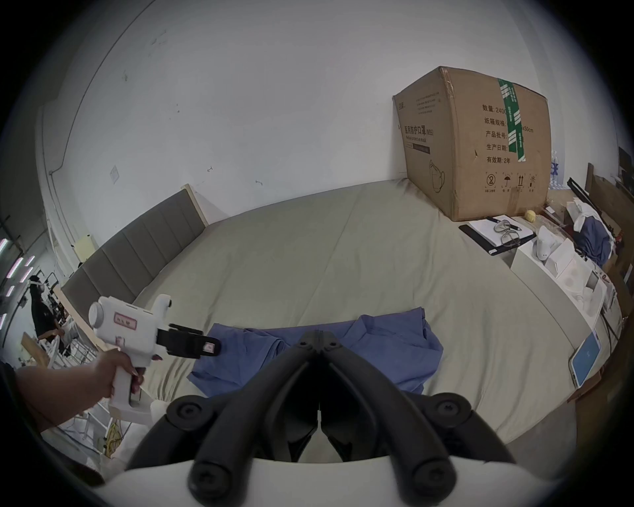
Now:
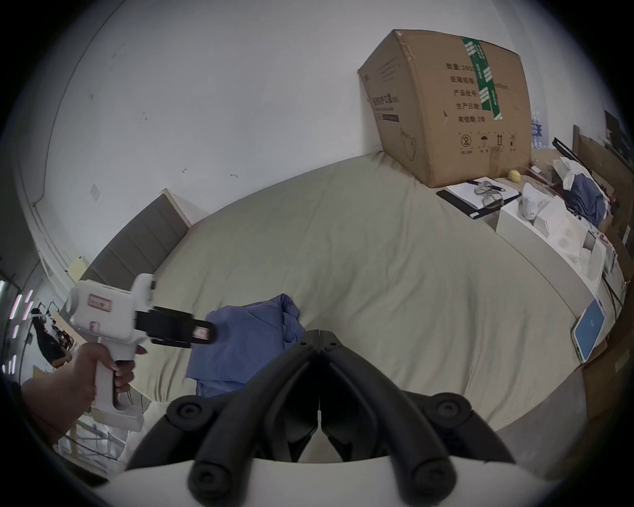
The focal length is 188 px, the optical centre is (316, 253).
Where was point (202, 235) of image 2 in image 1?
[220, 236]
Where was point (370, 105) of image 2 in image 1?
[401, 132]
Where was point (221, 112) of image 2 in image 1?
[255, 118]
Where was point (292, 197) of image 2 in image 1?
[318, 213]
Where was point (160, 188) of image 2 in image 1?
[182, 183]
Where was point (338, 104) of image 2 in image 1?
[370, 127]
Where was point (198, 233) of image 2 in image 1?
[215, 233]
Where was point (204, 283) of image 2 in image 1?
[223, 286]
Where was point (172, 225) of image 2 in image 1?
[189, 221]
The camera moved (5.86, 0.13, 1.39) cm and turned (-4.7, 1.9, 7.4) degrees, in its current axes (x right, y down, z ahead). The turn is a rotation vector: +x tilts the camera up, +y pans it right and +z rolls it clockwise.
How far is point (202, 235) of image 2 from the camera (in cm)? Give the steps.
In image 1: (220, 236)
Lens distortion: too large to triangulate
Depth by eye ≈ 93.4 cm
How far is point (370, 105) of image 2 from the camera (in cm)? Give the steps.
In image 1: (401, 132)
Lens distortion: too large to triangulate
Depth by eye ≈ 79.3 cm
